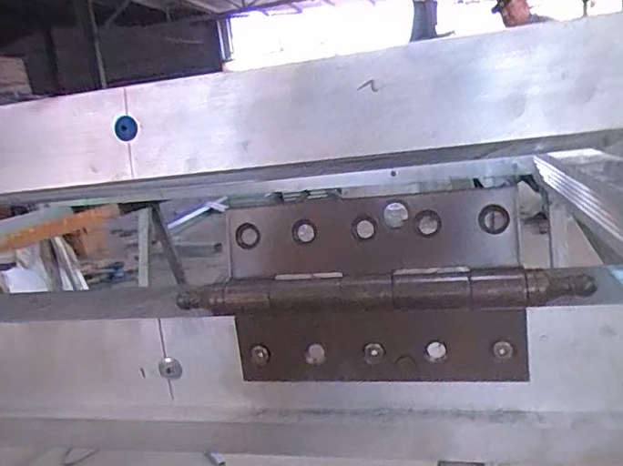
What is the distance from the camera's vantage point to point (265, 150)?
0.284m

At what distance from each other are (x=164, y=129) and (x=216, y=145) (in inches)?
1.23

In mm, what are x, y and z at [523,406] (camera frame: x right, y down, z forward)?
(105, 86, 279)

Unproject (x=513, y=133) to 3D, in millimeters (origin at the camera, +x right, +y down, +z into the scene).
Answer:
(91, -45, 254)

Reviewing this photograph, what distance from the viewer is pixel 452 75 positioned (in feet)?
0.834

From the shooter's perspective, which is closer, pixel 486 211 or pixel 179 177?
pixel 486 211

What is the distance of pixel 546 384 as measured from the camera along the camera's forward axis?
27.5 cm

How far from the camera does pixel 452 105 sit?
10.11 inches

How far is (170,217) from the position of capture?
0.310m

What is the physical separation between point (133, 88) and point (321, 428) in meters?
0.206

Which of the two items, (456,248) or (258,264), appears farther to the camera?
(258,264)

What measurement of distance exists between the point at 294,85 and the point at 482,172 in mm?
99

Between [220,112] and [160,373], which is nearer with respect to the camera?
[220,112]

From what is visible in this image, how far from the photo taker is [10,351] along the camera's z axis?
34.7 centimetres

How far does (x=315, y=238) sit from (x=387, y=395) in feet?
0.294

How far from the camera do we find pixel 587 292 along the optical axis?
258 millimetres

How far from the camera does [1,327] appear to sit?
1.137 ft

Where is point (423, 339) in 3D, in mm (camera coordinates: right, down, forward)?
(56, 54, 283)

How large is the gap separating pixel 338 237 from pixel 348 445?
10.9cm

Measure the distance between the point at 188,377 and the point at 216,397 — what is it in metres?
0.020

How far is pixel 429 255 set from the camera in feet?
0.905
